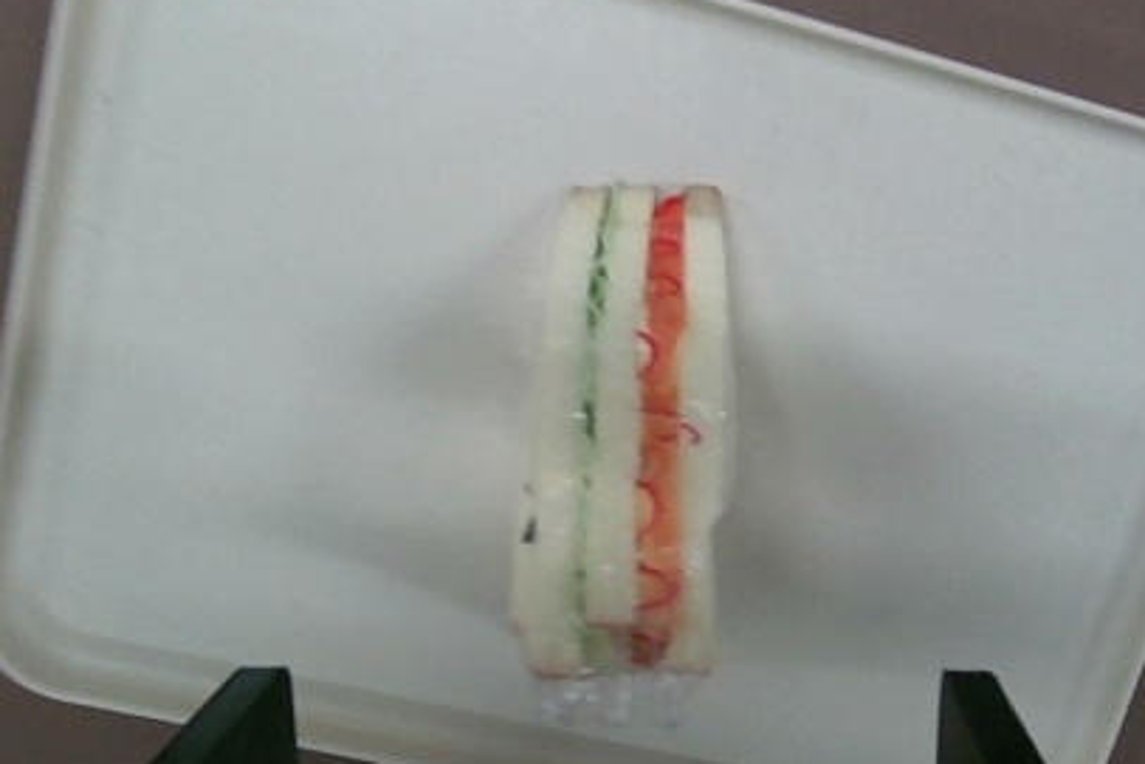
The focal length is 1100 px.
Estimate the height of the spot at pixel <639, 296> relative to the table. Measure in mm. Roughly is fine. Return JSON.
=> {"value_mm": 40}
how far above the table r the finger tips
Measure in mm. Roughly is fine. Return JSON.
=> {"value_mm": 190}
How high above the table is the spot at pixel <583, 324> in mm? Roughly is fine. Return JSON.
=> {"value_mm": 43}
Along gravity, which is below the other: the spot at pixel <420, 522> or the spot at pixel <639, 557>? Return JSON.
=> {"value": "spot at pixel <420, 522>"}
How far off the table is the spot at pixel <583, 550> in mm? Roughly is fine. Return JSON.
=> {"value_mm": 89}
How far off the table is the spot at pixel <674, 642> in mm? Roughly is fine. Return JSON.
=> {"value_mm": 100}
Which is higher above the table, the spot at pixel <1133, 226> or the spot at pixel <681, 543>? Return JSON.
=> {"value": "spot at pixel <681, 543>"}
